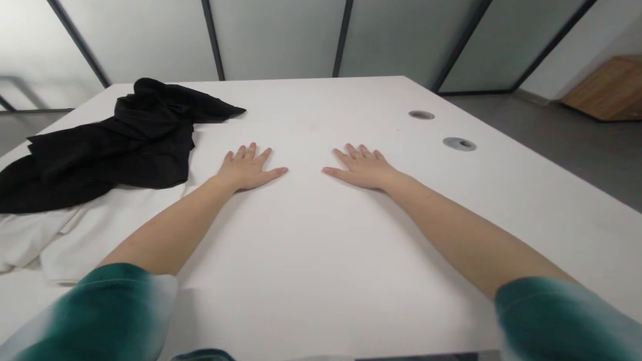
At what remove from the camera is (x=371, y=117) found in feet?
2.30

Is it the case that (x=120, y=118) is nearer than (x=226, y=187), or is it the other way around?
(x=226, y=187)

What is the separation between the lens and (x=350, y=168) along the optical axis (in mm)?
501

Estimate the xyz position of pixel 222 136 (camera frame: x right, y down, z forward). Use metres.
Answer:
(-0.249, -0.145, 0.558)

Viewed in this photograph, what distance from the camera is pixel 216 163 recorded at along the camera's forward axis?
48.0 centimetres

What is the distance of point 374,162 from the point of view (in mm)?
503

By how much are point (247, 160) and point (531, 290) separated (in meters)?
0.43

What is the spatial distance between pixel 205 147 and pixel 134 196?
0.20m

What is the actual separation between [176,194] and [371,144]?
0.45m

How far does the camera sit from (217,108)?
59.6 cm

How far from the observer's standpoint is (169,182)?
16.53 inches

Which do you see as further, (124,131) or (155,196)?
(124,131)

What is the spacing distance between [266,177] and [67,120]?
709 millimetres

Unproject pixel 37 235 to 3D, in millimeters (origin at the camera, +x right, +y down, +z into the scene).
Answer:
(-408, 111, 300)

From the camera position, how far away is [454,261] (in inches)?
15.25

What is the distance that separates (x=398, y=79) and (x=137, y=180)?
3.406ft

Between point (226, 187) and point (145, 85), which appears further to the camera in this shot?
point (145, 85)

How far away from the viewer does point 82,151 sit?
1.198ft

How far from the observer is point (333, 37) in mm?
1717

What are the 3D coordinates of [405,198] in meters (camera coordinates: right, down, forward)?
(0.127, 0.033, 0.422)

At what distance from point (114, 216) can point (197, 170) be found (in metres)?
0.17
